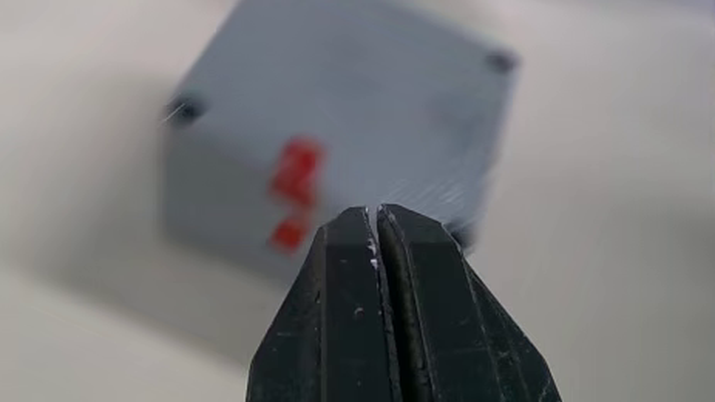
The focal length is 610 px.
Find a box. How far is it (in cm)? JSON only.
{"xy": [340, 126], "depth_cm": 14.4}
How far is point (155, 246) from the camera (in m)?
0.162
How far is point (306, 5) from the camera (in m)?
0.162
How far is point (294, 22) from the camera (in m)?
0.158
